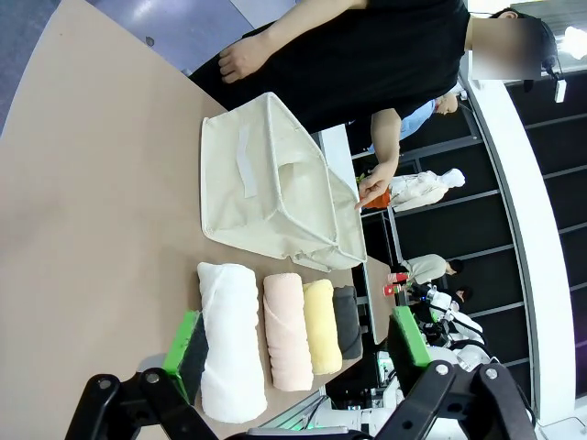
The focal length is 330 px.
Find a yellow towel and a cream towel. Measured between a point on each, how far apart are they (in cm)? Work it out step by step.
Yellow towel: at (318, 309), depth ~ 70.7 cm
Cream towel: at (284, 292), depth ~ 57.8 cm
Gap across the image ~ 9.6 cm
Depth gap = 70.7 - 57.8 = 12.9 cm
Distance = sqrt(gap across the image**2 + depth gap**2) = sqrt(9.6**2 + 12.9**2) = 16.1 cm
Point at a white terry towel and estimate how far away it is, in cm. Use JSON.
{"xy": [233, 378], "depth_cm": 36.8}
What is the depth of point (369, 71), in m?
0.709
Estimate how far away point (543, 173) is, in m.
3.252
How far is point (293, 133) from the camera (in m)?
0.629
